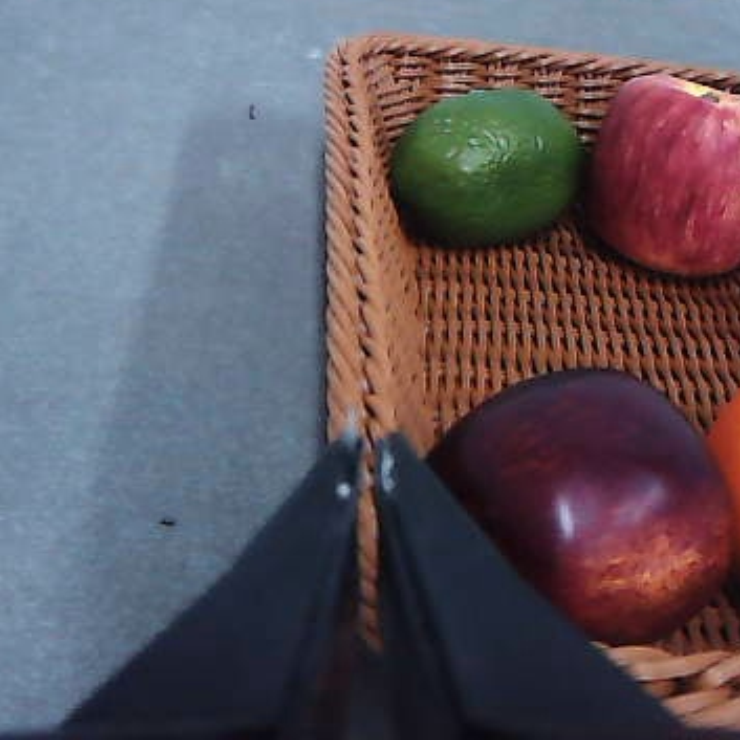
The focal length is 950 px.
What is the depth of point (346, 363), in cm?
22.1
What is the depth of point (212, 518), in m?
0.258
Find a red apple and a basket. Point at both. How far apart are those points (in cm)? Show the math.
Red apple: pixel (692, 162), depth ≈ 32.9 cm
Basket: pixel (430, 325), depth ≈ 32.3 cm
Difference across the image ≈ 10.6 cm
Depth difference = 32.9 - 32.3 = 0.6 cm
Straight-line distance = sqrt(difference across the image^2 + depth difference^2) = sqrt(10.6^2 + 0.6^2) = 10.6 cm
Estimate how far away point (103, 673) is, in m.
0.219
